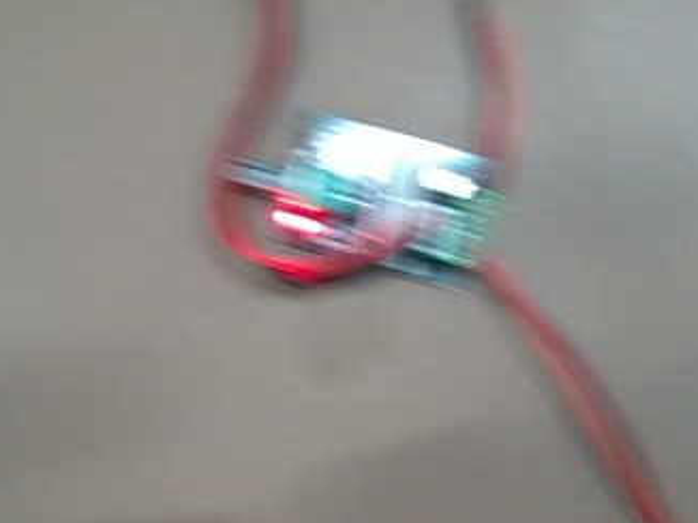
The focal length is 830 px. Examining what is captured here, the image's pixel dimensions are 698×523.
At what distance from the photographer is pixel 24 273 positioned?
20.7cm

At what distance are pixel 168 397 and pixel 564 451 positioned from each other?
4.46 inches

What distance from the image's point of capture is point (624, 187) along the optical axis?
0.241 meters

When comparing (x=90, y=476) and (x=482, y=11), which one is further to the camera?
(x=482, y=11)

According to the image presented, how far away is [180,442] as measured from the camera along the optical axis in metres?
0.214

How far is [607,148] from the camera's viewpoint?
0.787ft

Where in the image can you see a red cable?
[621, 464]

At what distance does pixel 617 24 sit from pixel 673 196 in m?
0.050

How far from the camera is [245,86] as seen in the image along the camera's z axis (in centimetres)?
21.9

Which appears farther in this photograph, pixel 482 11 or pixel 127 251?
pixel 482 11

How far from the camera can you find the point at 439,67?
0.755 ft

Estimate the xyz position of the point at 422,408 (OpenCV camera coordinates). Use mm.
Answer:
(20, 41, 228)

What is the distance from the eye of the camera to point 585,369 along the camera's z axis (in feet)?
0.782

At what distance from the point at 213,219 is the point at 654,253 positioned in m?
0.125

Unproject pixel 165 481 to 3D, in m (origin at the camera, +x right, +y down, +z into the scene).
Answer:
(-0.049, 0.058, 0.213)

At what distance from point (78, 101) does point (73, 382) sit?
71 millimetres

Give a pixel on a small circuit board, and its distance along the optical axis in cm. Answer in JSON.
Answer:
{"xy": [373, 206], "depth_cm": 21.7}

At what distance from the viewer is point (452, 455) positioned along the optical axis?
0.754 ft
